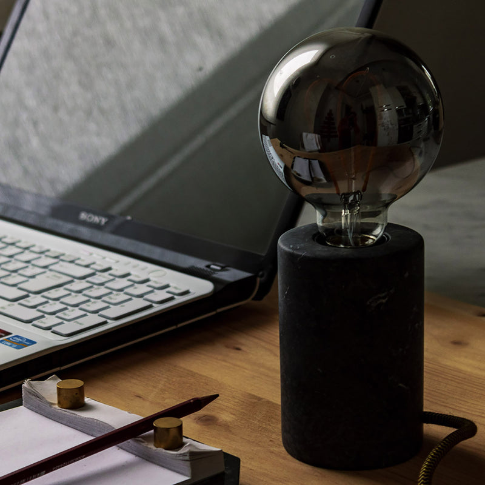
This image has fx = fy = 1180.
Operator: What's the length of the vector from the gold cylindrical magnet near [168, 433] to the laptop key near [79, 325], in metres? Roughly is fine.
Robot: Roughly 0.17 metres in a straight line.
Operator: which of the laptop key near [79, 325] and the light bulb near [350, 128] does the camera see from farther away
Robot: The laptop key is the more distant one.
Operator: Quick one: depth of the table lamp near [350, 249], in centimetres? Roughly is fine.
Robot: I'd say 58 centimetres.
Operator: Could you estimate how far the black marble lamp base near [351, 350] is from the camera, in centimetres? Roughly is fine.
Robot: 58 centimetres or so.
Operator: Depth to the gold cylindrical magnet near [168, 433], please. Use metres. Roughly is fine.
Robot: Estimated at 0.57 metres.
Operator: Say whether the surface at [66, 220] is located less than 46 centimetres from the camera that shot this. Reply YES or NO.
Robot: NO.
